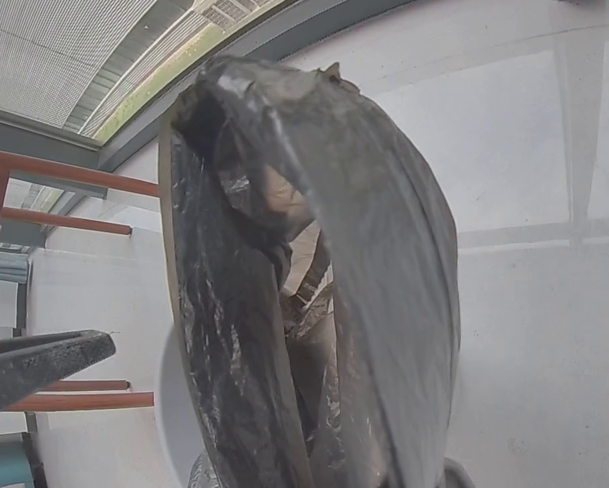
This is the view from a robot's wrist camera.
Question: Looking at this photo, would you say pixel x=119, y=402 is nearer to the camera than pixel x=480, y=446?
a) Yes b) No
Answer: b)

Question: camera to pixel x=380, y=58 distance pls
a) 228.4 cm b) 49.2 cm c) 491.9 cm d) 106.0 cm
Answer: b)

Question: Distance of pixel x=119, y=402 relative to pixel x=418, y=105?
a) 113.4 cm b) 69.3 cm
Answer: b)

Question: quick q: pixel x=509, y=406 under 10 cm from the cam?
a) Yes b) No
Answer: b)

Question: Let me know the depth of pixel x=567, y=152.
a) 112.2 cm b) 14.8 cm c) 29.1 cm d) 57.2 cm
Answer: c)

Question: Estimate, in the real 3D scene, the distance from pixel x=567, y=152 to pixel x=380, y=58.
a) 31.6 cm b) 62.9 cm c) 44.6 cm d) 22.4 cm
Answer: a)

Question: Identify whichever of pixel x=567, y=373 and pixel x=418, y=105 lies farther from the camera.
a) pixel x=567, y=373 b) pixel x=418, y=105
Answer: b)

